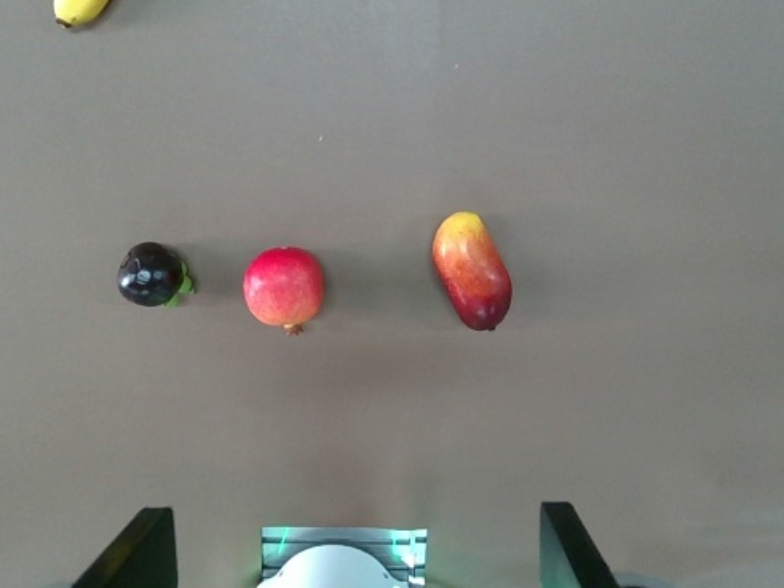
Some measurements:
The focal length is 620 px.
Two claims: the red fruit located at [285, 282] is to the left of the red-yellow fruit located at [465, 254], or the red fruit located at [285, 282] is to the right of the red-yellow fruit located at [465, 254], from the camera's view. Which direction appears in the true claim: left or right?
Left
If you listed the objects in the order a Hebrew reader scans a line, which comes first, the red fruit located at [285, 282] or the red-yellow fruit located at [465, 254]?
The red-yellow fruit
